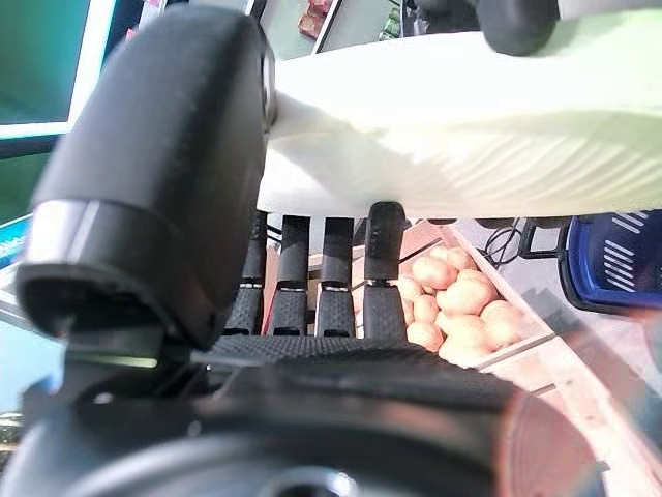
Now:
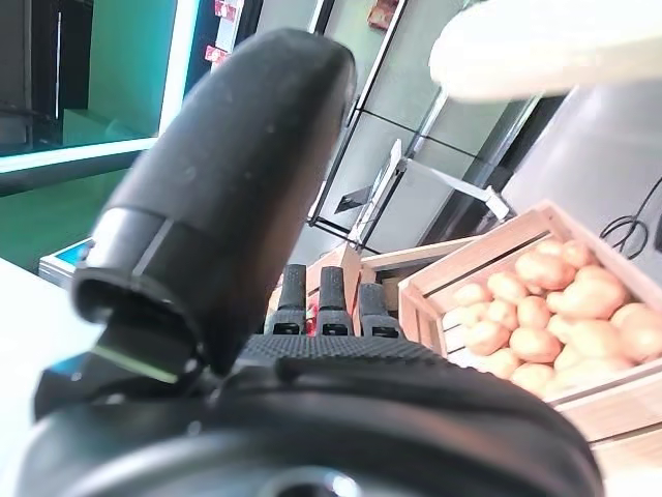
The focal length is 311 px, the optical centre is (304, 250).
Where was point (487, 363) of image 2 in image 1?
hidden
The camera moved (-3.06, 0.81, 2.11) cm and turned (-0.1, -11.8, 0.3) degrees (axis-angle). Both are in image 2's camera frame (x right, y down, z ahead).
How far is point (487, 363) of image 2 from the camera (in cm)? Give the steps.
Match in image 1: hidden, so can't triangulate
Depth by eye: about 54.0 cm
